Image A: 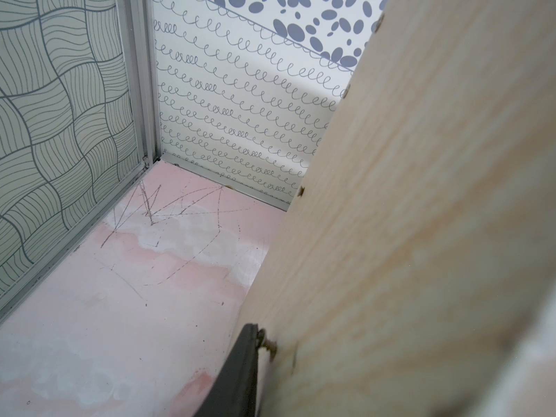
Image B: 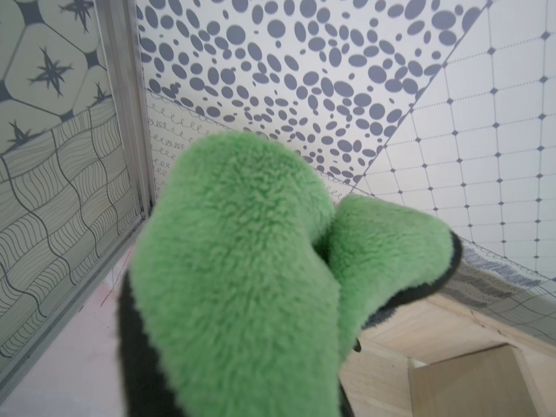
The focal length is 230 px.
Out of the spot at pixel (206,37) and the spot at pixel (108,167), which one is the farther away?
spot at pixel (108,167)
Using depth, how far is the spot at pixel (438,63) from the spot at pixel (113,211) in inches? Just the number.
23.4
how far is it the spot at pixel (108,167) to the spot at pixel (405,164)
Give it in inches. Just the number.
19.9
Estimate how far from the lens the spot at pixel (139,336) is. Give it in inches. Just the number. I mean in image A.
11.5
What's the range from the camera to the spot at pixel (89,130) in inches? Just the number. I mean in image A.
13.9
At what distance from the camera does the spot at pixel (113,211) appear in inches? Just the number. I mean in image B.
19.4
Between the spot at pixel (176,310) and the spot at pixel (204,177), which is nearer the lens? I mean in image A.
spot at pixel (176,310)
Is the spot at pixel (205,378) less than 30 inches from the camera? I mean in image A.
Yep
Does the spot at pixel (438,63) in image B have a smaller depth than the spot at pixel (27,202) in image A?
Yep
